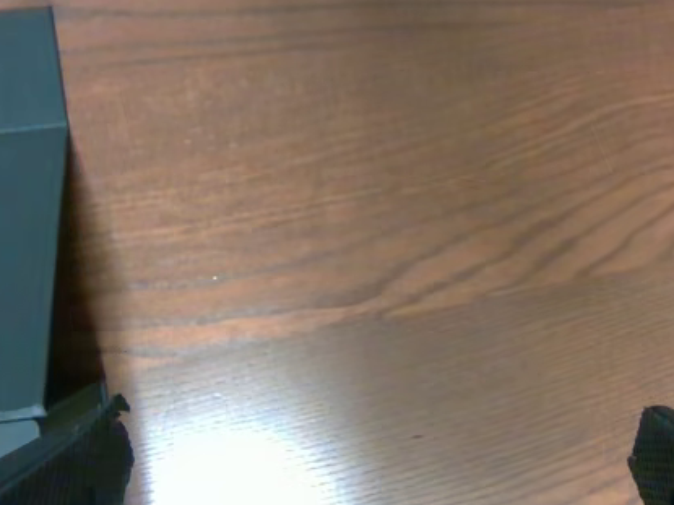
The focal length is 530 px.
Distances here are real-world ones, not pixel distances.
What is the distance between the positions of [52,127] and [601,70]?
1.260ft

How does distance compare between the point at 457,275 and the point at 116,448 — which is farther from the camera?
the point at 457,275

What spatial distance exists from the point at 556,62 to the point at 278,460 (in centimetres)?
34.5

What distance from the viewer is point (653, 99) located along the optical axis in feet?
1.241

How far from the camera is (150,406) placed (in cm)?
35.8

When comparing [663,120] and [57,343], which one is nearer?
[57,343]

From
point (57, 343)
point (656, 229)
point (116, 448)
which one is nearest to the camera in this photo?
point (116, 448)

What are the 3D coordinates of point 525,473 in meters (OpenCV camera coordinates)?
(0.138, 0.161, 0.372)

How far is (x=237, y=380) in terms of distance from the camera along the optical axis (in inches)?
14.23

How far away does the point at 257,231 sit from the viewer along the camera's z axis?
36.2 centimetres

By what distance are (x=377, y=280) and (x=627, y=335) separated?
0.636 ft

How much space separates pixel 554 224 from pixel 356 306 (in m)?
0.156

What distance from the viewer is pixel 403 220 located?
0.368m

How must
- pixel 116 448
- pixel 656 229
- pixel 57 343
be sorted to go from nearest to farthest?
pixel 116 448 < pixel 57 343 < pixel 656 229

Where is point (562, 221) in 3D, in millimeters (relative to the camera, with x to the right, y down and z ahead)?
(166, -23, 374)

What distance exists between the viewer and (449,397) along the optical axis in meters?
0.369

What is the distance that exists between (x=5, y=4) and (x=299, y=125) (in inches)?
7.91

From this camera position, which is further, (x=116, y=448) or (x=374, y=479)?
(x=374, y=479)

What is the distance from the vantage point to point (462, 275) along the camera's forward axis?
370 mm

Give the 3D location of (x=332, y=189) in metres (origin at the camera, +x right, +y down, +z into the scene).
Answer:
(-0.002, -0.044, 0.365)

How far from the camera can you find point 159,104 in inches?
14.14

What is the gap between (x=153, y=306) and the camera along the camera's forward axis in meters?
0.359

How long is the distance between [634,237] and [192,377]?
1.092 ft
